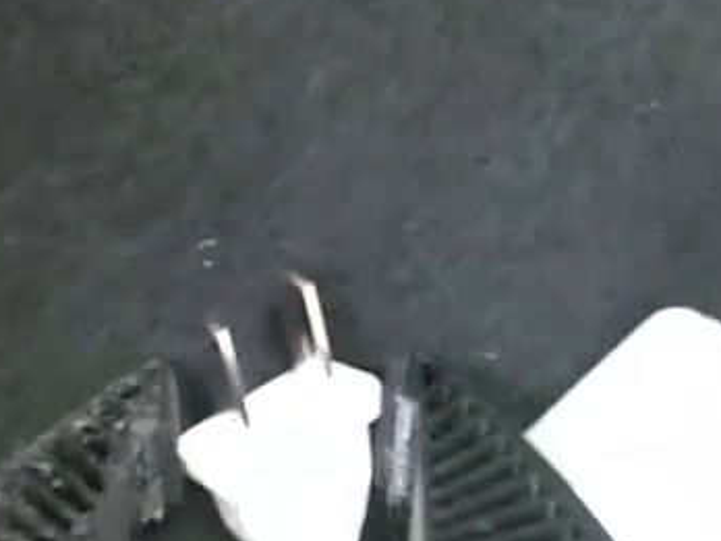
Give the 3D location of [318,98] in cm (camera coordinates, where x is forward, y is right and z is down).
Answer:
(11.7, -0.5, -2.1)

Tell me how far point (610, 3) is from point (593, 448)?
2.20 inches

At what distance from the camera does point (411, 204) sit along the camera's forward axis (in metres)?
0.121

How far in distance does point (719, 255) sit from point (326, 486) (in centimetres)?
5.9

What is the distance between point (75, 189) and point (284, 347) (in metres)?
0.034

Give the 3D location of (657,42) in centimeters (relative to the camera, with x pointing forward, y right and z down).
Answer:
(12.2, 3.7, -2.8)

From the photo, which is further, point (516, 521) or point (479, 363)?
point (479, 363)

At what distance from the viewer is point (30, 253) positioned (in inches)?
4.54

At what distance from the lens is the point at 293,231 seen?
12.0cm

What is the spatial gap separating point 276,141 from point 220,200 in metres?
0.010

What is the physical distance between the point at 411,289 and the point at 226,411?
2.9cm

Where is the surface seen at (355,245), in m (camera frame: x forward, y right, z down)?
(0.121, -0.001, -0.003)

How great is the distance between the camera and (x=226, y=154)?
11.7 cm

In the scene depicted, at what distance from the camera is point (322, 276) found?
121 mm

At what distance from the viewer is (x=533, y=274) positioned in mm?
125

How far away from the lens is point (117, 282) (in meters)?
0.118

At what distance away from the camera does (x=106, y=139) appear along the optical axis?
4.49 inches

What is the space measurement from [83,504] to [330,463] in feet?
0.104

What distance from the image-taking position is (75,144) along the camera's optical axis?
4.47 inches
